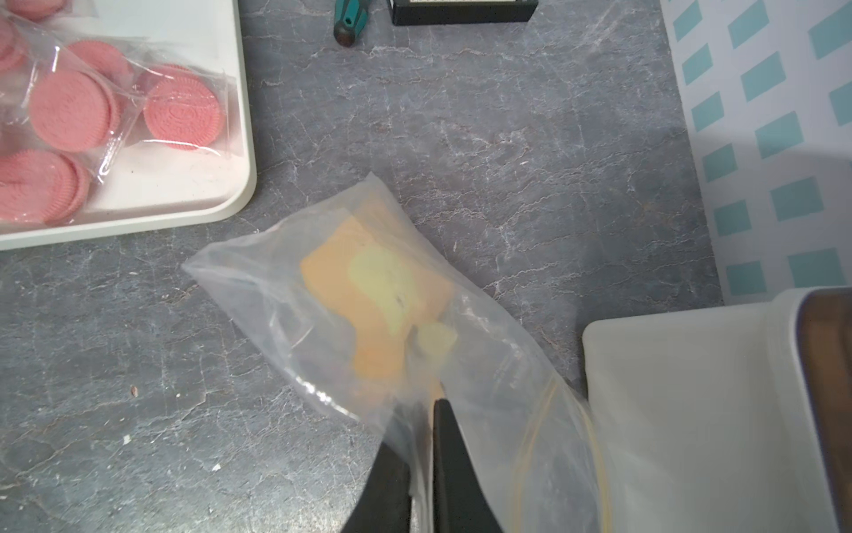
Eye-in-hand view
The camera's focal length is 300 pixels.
Operator: Seen from the wrist camera, if the arm fetches the green-handled screwdriver near (344, 25) and brings it back to the gripper's starting point, is the trip out a move to the left?
Robot: yes
Operator: If the green-handled screwdriver near (344, 25) is the target, is a leftward correction in the camera view the wrong move?
Robot: no
Operator: Sorting detections by x descending, would the white tray near (193, 187) come before or after an object sitting exactly at the image centre?
Robot: after
